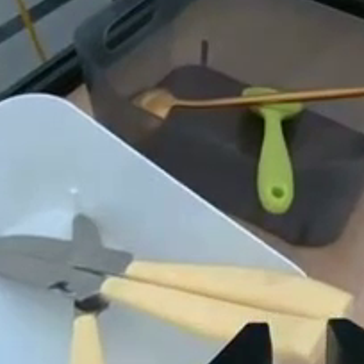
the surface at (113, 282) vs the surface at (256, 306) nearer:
The surface at (256, 306).
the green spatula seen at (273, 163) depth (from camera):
29 cm.
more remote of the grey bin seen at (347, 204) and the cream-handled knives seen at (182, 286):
The grey bin.
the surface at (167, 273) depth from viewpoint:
26 cm.
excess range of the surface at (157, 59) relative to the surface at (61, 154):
12 cm.
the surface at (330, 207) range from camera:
33 cm.
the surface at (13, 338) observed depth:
30 cm.
